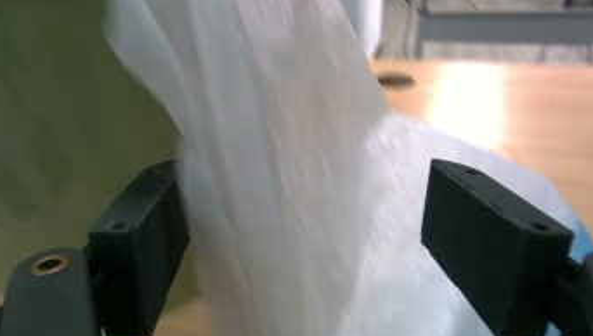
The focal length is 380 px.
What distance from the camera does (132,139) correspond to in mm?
148

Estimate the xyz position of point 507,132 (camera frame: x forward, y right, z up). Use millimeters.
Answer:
(350, 189, 32)

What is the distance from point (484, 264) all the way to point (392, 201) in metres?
0.190

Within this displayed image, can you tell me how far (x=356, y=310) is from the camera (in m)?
0.199

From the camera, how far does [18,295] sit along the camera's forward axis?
53 mm

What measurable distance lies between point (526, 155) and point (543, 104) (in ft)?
0.359

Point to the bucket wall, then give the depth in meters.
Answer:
(11, 85), 0.129 meters

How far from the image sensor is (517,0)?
10.301 ft

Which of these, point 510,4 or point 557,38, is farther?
point 510,4

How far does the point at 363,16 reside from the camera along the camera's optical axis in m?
1.811

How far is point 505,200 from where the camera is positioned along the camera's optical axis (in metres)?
0.080

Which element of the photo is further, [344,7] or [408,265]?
[344,7]

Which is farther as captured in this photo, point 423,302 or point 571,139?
point 571,139

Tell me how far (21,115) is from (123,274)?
10.9cm

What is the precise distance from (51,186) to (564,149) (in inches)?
14.40

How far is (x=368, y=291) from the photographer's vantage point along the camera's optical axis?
0.208 metres

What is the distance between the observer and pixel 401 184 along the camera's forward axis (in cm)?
28.3

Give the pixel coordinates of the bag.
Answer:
(288, 129)

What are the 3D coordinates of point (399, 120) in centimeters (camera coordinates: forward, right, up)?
(36.3, 9.7, 4.5)
